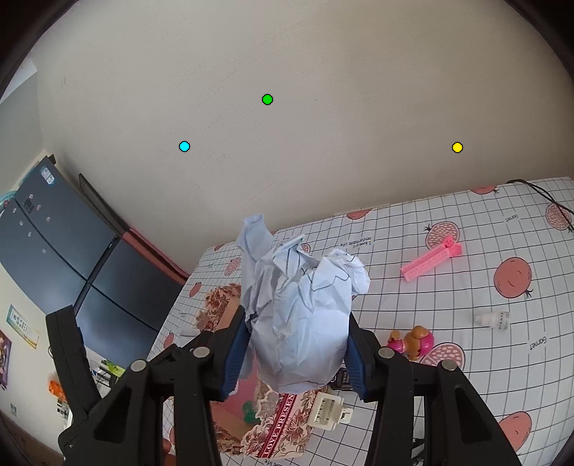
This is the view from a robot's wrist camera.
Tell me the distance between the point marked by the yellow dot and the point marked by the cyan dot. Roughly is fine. Approx. 731 millimetres.
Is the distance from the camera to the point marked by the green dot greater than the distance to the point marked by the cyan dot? No.
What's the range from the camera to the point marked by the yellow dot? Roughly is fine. Approx. 315 millimetres.
